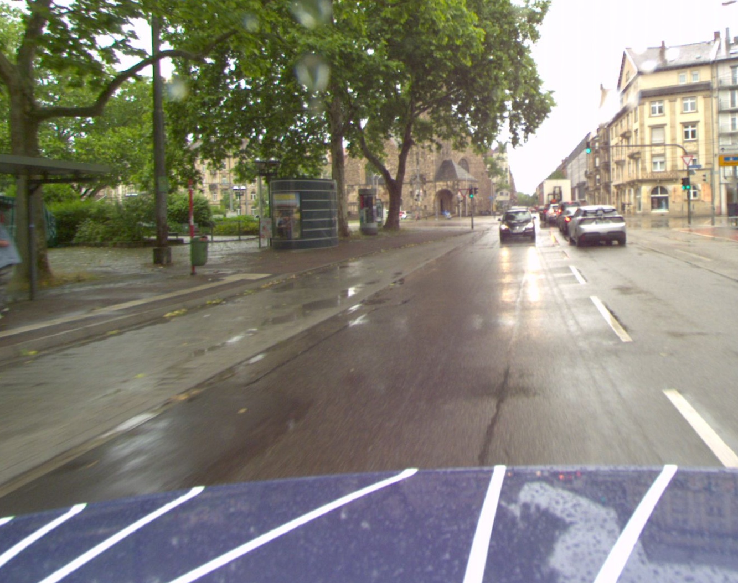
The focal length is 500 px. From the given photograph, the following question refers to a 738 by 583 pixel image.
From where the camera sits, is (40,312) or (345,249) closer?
(40,312)

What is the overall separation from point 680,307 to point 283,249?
15.1 m

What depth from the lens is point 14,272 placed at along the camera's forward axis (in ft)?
31.2

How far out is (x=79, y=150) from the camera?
179 ft

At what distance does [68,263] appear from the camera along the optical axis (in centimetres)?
2052

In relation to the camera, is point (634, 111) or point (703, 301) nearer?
point (703, 301)

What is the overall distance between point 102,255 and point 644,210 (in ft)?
187

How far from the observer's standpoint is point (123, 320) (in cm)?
980

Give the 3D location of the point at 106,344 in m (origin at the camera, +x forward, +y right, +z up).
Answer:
(8.73, -3.57, -0.68)

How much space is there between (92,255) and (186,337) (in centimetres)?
1643

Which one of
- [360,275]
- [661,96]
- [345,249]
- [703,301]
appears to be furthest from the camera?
[661,96]

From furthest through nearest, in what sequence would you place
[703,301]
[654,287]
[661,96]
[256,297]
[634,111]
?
[634,111] → [661,96] → [256,297] → [654,287] → [703,301]

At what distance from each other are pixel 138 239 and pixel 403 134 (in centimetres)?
2187

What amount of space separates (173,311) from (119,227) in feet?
57.1

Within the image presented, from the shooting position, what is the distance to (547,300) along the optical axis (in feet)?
28.5

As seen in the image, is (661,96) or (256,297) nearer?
(256,297)

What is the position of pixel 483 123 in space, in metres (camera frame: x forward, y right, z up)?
(33.46, 7.97, 11.67)

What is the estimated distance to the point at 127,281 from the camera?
14461 mm

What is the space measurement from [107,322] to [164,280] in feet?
16.6

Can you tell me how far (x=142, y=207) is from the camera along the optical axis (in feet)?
83.4

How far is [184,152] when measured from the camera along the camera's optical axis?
23958 millimetres

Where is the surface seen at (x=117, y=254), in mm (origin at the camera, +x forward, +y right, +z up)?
(23278, -9426, 1679)

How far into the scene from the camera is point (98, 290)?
520 inches
